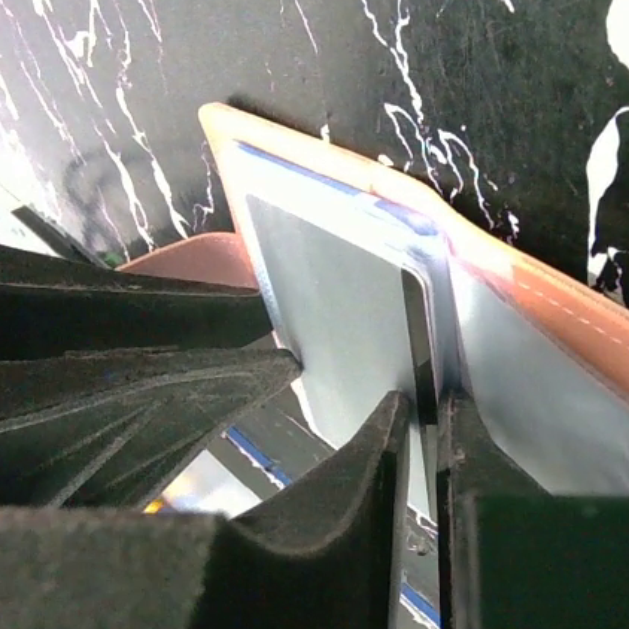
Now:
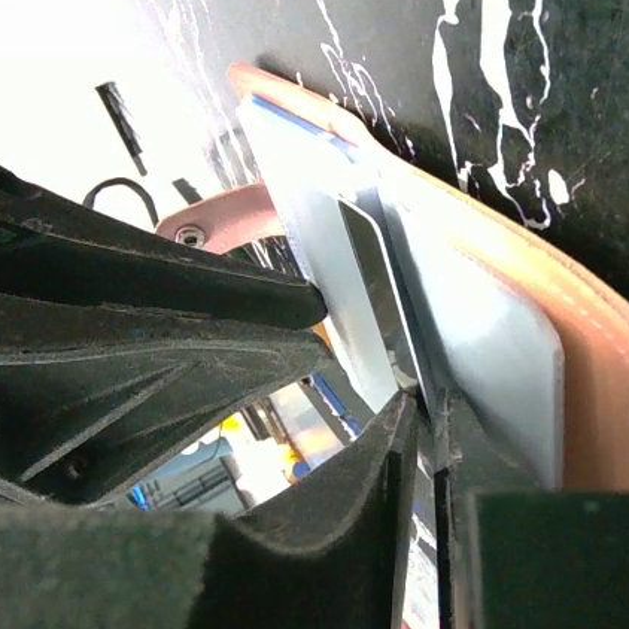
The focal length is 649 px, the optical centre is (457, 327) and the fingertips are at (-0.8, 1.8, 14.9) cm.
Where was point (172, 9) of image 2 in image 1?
[83, 29]
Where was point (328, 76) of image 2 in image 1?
[384, 137]
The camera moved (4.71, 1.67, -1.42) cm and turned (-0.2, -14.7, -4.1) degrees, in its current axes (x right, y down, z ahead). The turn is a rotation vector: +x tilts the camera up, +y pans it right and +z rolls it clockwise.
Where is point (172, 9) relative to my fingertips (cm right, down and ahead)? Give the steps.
Match in image 1: (83, 29)
Lens distortion: small
Corrected for the turn = (83, 29) rotated by (0.2, 14.7, 4.1) degrees = (299, 38)
Shift in x = 299 − 172 = 127 px
Pixels from centre = 299 − 457 = -158 px
Depth = (focal length × move right − pixels from centre × move ahead) ÷ shift = (649 × 4.71 − (-158) × (-1.42)) ÷ 127 = (3056.79 − 224.36) ÷ 127 = 2832.43 ÷ 127 = 22.3 cm
Right of the camera ≈ -10.0 cm
Down from the camera ≈ -11.1 cm
Offset = (right, down, depth) − fingertips = (-10.0, -11.1, 22.3) − (-0.8, 1.8, 14.9) = (-9.2, -12.9, 7.4) cm
Between the fingers? no
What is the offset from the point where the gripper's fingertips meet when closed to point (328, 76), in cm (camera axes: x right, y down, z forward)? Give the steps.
Match in image 1: (384, 137)
Lens distortion: small
Corrected for the turn = (384, 137) rotated by (0.2, 14.7, 4.1) degrees = (565, 134)
Shift in x = 565 − 328 = 237 px
Pixels from centre = 565 − 457 = 108 px
Depth = (focal length × move right − pixels from centre × move ahead) ÷ shift = (649 × 4.71 − 108 × (-1.42)) ÷ 237 = (3056.79 − (-153.36)) ÷ 237 = 3210.15 ÷ 237 = 13.5 cm
Right of the camera = (x − centre x) × depth ÷ focal length = (328 − 457) × 13.5 ÷ 649 = -2.7 cm
Down from the camera = (y − centre y) × depth ÷ focal length = (76 − 327) × 13.5 ÷ 649 = -5.2 cm
Offset = (right, down, depth) − fingertips = (-2.7, -5.2, 13.5) − (-0.8, 1.8, 14.9) = (-1.9, -7.0, -1.4) cm
Between the fingers? no
